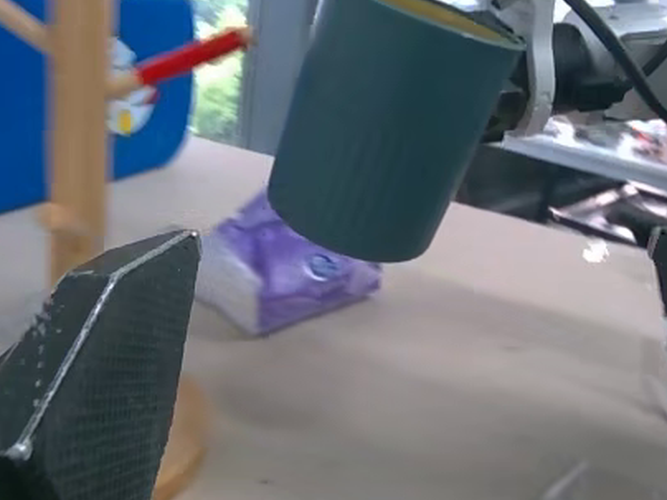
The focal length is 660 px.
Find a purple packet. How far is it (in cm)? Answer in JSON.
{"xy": [283, 278], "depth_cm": 39.7}
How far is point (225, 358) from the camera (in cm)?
37.2
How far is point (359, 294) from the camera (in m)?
0.454
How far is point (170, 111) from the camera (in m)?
0.641
